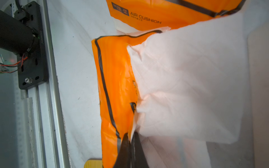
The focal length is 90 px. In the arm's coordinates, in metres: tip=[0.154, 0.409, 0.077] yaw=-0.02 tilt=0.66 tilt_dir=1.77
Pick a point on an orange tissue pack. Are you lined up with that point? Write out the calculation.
Orange tissue pack: pixel (167, 13)
Where the gripper would land if it went straight down: (138, 124)
Offset right in the image ≈ 0.041 m
Offset up in the image ≈ 0.122 m
Image right, in the arm's axes = (cos(yaw), sin(yaw)) = (cos(-0.02), sin(-0.02)) = (1.000, -0.020)
Image up, in the arm's axes = (-sin(yaw), cos(yaw)) = (0.020, 1.000)
Move = offset right × image right + offset up × image up = 0.041 × (1.000, -0.020) + 0.122 × (0.020, 1.000) = (0.043, 0.121) m
Goal = tip + move = (0.154, 0.409) + (0.043, 0.121) = (0.197, 0.530) m
Distance to move = √(0.043² + 0.121²) = 0.128 m
Lined up (within 0.02 m)? 0.128 ≥ 0.02, so no
